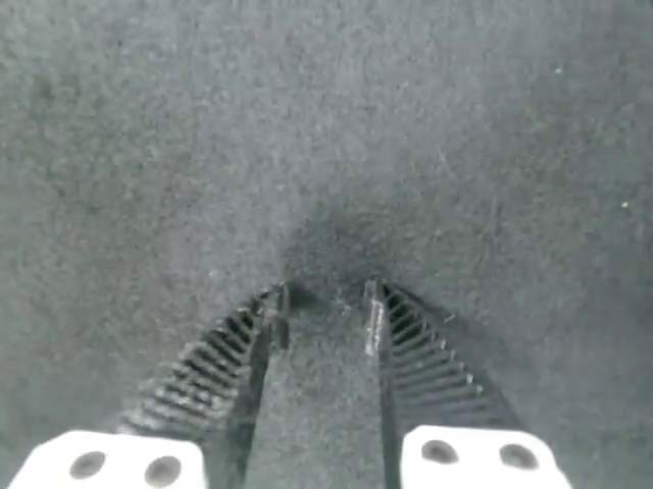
- Distance of point 228,40 from camera < 5.8 inches? (Y/N)
- Y
- Check whether the distance from the camera to point 43,143 exceeds 2.2 inches. (Y/N)
- Y
- Distance of point 544,459 from the lens, in inches? Answer in a sentence.
- From where the picture was taken, point 544,459 is about 2.9 inches away.
